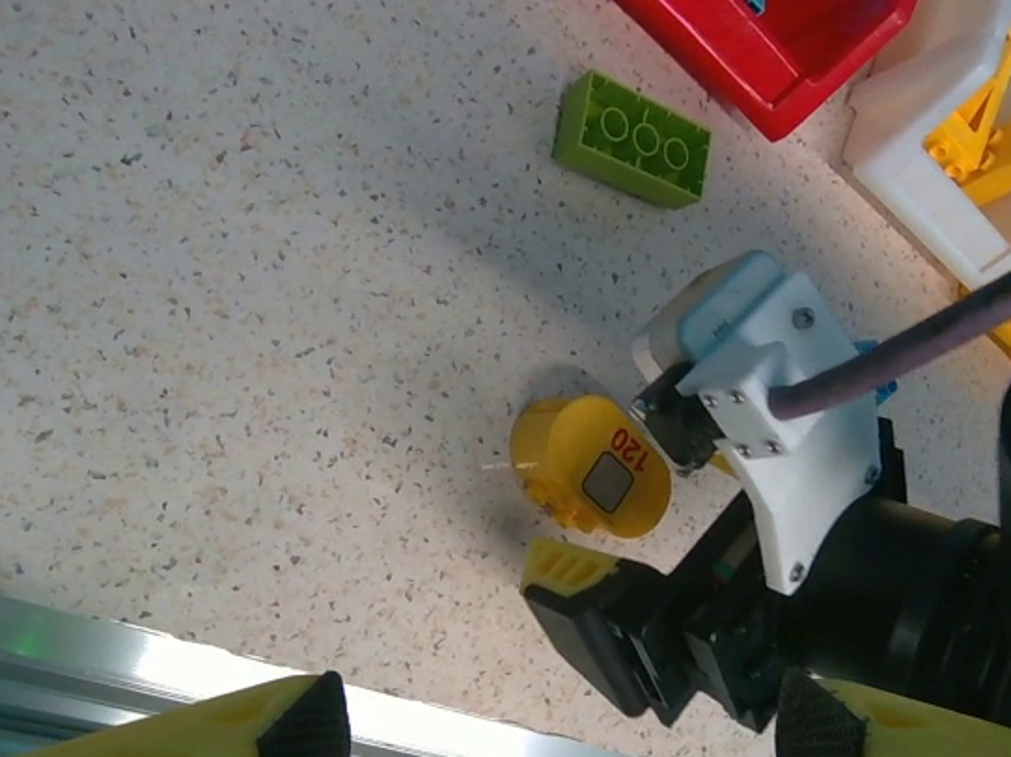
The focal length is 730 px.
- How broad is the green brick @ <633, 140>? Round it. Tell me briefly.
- Looks like 4 cm.
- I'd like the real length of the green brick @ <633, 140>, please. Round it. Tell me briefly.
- It comes to about 7 cm.
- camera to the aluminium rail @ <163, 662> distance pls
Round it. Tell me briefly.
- Somewhere near 23 cm.
